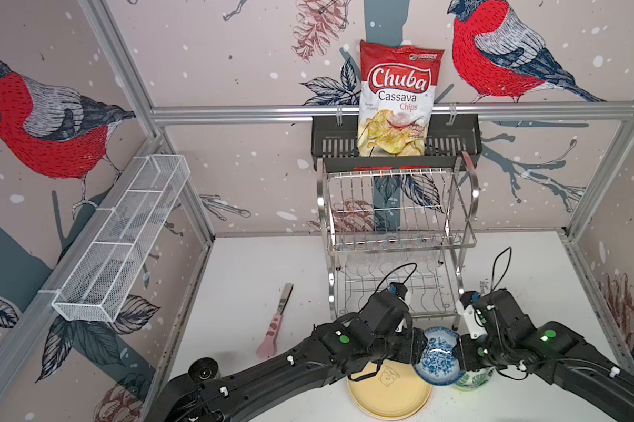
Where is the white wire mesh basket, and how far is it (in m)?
(96, 287), 0.713 m
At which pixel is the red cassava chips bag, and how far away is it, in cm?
(397, 82), 84.3 cm
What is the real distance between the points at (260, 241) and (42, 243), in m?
0.594
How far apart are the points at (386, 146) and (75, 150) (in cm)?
63.0
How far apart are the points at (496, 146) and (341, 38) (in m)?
0.489
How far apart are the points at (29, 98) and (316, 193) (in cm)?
50.4
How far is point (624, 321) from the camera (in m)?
1.028
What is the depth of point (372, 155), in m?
0.899
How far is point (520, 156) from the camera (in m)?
1.084
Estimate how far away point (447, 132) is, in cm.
94.6
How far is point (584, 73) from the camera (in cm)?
90.4
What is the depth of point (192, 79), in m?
0.905
